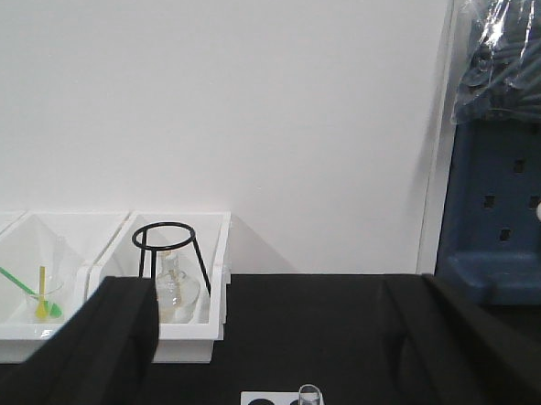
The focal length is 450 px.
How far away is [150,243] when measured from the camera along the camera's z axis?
25.03 inches

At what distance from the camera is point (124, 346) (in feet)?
0.278

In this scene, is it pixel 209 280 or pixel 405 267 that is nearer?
pixel 209 280

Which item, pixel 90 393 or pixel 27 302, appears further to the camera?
pixel 27 302

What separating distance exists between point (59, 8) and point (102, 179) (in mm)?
249

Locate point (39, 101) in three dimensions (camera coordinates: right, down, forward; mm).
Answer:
(-337, -148, 655)

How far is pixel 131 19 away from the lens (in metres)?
0.617

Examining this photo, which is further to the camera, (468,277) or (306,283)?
(306,283)

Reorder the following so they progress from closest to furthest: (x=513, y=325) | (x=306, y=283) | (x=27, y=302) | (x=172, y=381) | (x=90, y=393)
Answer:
(x=90, y=393)
(x=172, y=381)
(x=27, y=302)
(x=513, y=325)
(x=306, y=283)

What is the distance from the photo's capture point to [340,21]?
0.626m

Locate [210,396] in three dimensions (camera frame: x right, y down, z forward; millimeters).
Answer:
(-68, 217, 514)

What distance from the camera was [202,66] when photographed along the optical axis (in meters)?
0.643

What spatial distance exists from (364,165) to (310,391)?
1.434ft

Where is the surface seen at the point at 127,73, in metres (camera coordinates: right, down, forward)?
(-0.206, -0.186, 0.644)

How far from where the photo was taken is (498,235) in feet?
2.359

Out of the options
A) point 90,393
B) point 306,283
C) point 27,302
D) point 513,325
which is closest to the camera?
point 90,393

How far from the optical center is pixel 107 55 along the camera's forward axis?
0.634 m

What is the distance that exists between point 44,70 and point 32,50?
0.030m

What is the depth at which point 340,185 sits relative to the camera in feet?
2.344

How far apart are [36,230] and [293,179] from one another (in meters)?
0.405

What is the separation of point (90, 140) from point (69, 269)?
0.213 meters

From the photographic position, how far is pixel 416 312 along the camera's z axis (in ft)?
0.315

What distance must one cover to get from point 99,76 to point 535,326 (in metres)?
0.710
